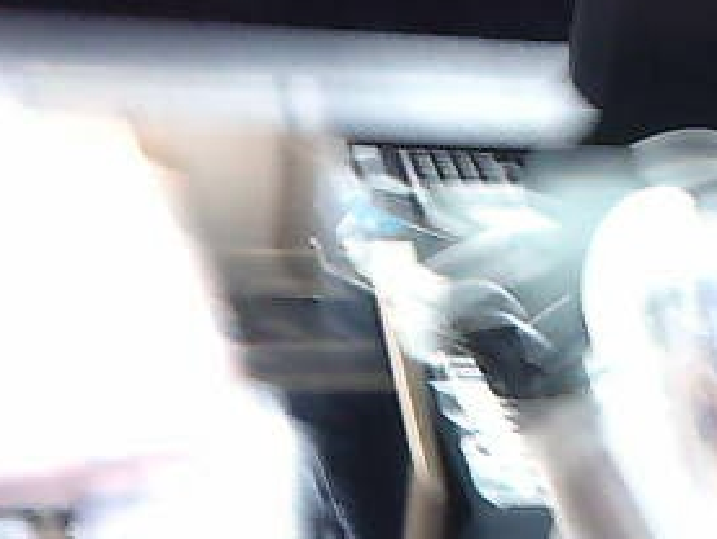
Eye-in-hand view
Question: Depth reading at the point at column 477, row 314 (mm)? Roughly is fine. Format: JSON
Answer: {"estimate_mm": 735}

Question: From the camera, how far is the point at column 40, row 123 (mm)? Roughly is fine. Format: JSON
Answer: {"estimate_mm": 599}

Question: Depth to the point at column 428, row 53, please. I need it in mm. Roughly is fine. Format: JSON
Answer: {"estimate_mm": 455}

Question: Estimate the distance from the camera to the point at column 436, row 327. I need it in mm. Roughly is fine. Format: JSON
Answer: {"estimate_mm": 712}

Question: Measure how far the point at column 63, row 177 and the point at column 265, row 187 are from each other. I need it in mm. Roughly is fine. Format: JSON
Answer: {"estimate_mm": 126}

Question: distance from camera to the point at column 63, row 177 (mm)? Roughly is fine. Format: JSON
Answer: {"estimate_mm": 532}

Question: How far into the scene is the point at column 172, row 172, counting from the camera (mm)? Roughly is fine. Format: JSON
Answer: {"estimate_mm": 623}

